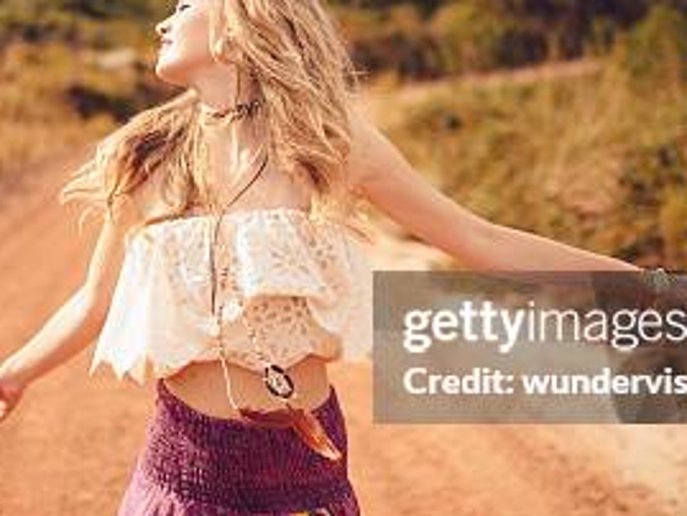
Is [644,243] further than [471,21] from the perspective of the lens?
No

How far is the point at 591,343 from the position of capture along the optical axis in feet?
17.5

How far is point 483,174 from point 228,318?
20.1 ft

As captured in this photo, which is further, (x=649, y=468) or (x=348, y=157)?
(x=649, y=468)

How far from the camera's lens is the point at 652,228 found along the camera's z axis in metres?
5.97

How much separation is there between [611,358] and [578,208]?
64.6 inches

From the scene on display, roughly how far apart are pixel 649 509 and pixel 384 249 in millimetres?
3403

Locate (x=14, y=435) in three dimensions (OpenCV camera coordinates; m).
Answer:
(-1.60, 0.86, 4.29)

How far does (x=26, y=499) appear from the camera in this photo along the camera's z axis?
374cm

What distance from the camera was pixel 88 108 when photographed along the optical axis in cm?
1374

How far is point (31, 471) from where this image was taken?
3.96 meters

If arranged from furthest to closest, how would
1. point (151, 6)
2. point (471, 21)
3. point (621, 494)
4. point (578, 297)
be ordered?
point (151, 6)
point (471, 21)
point (578, 297)
point (621, 494)

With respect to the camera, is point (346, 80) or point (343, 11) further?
point (343, 11)

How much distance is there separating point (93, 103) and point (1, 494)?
11016 mm

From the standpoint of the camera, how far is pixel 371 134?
74.8 inches

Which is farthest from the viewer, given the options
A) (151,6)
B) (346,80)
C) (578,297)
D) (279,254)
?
(151,6)

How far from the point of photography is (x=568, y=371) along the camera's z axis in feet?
16.6

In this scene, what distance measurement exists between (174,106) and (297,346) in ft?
1.96

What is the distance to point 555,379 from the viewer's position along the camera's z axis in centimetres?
500

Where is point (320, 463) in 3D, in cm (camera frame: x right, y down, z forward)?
(-5, 41, 188)

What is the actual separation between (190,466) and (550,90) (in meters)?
8.05

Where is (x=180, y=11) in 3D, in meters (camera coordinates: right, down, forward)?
(-0.34, -0.52, 1.83)

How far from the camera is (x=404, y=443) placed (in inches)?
175
